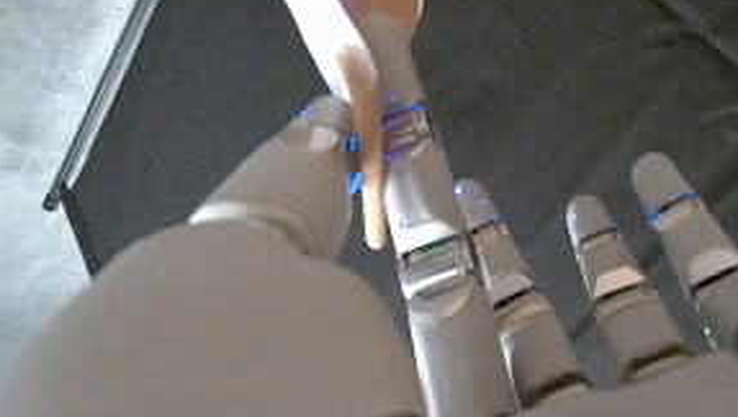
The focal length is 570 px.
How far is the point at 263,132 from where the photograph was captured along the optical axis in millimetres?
752

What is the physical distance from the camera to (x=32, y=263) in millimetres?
1245

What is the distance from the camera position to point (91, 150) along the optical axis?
1023 mm

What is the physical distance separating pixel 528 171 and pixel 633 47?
13.1 cm

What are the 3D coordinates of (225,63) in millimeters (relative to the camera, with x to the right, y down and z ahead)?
(-175, -170, 816)

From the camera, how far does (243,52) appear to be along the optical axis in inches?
31.19

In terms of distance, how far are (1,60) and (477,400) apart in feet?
3.384

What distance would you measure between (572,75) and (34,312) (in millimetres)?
1236

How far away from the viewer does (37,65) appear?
988mm

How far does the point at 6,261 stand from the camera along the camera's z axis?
121.4 centimetres

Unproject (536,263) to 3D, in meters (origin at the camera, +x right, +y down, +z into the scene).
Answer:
(0.152, 0.046, 0.493)

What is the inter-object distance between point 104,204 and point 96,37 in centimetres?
23.6

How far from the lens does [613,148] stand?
1.514 ft

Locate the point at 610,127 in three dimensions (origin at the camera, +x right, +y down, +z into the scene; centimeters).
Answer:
(20.8, -6.4, 46.5)

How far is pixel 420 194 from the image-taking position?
12.1cm

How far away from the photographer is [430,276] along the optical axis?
0.117 meters
